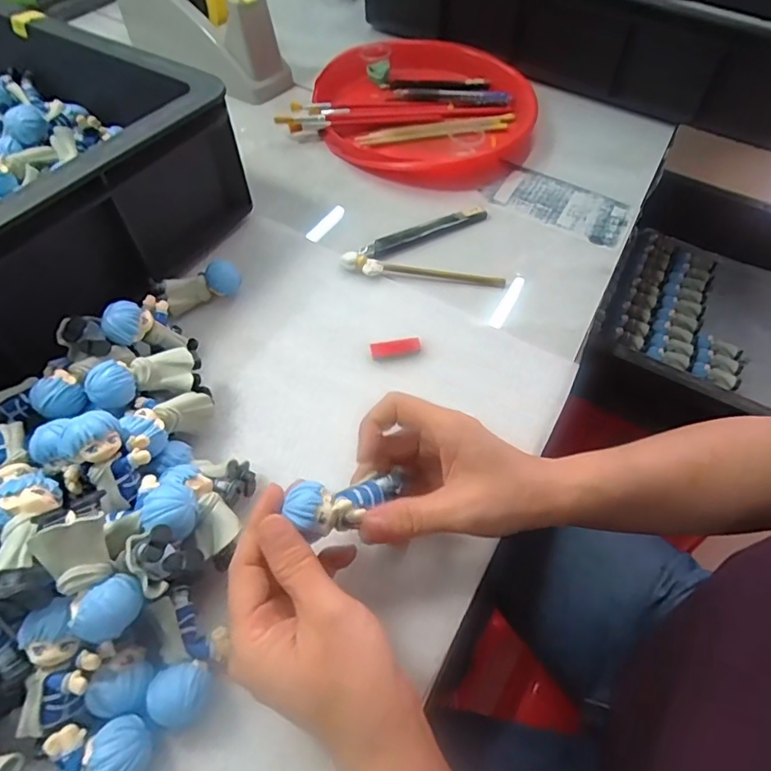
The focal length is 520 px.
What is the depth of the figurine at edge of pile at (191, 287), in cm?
40.2
